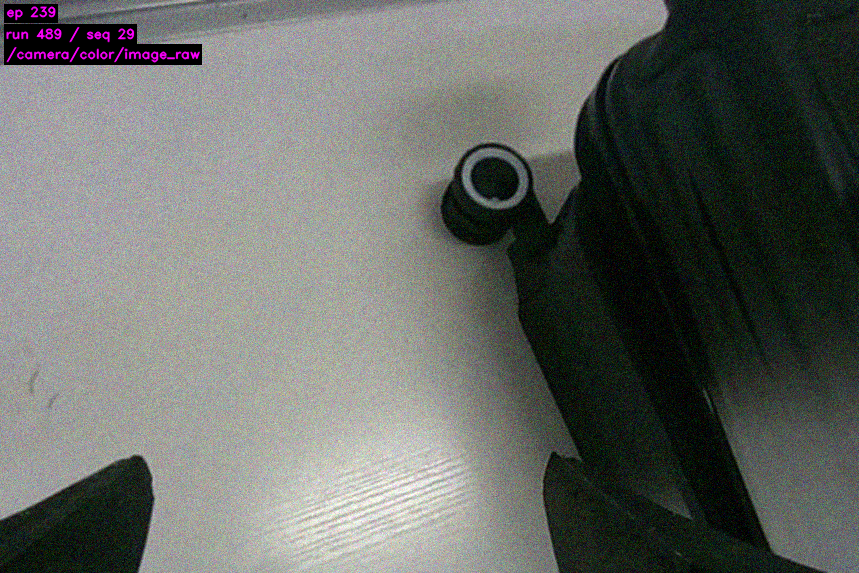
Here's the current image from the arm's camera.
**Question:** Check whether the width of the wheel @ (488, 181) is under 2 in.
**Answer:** No

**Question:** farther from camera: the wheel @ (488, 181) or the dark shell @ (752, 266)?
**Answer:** The wheel

